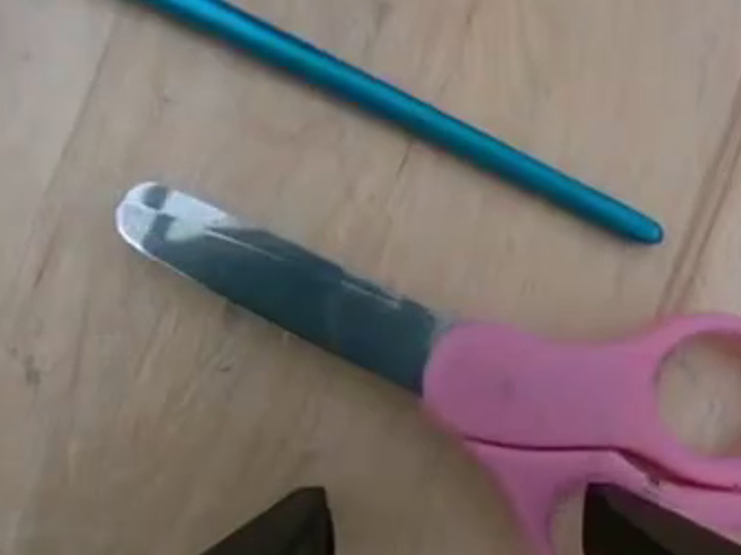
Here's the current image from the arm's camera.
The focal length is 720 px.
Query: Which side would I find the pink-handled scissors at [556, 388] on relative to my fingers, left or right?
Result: right
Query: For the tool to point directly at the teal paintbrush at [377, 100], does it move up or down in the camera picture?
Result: up
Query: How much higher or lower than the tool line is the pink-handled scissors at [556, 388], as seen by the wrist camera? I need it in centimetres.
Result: up 1.8
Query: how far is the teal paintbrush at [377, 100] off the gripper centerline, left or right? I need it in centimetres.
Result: left 1.1
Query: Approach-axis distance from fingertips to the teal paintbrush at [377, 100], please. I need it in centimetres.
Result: 1.5
